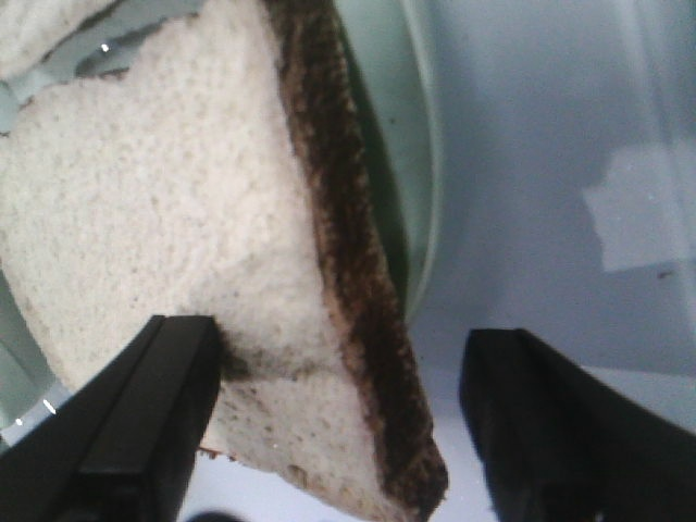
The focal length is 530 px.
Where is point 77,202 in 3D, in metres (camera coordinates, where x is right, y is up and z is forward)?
(-0.070, 0.009, 0.140)

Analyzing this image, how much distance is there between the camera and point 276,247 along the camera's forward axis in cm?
9.6

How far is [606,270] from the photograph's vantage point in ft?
0.330

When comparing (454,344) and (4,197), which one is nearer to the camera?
(454,344)

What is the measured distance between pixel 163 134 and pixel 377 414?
6.9cm

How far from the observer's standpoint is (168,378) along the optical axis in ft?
0.292

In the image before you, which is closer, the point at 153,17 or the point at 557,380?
the point at 557,380

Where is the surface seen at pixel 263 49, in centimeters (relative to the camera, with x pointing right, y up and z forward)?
(-1.3, 3.0, 8.5)

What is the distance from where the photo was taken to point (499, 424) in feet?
0.285

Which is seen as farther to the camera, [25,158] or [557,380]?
[25,158]

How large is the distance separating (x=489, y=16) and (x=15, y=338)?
191mm

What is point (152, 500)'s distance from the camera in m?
0.076

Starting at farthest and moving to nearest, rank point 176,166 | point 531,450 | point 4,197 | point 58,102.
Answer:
point 4,197, point 58,102, point 176,166, point 531,450

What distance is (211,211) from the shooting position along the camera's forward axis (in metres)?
0.105

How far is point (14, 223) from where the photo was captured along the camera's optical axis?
0.168 meters

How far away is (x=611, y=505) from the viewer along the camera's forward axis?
72mm

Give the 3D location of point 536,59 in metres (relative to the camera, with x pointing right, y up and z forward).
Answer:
(0.030, 0.029, 0.087)

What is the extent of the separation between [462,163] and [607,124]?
0.026 m

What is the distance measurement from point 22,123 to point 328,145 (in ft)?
0.337

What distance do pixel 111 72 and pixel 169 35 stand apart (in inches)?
1.04

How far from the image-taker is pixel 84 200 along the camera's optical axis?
0.137 m

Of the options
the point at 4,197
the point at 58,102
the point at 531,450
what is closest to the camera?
the point at 531,450

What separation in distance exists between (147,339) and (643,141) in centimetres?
9.2
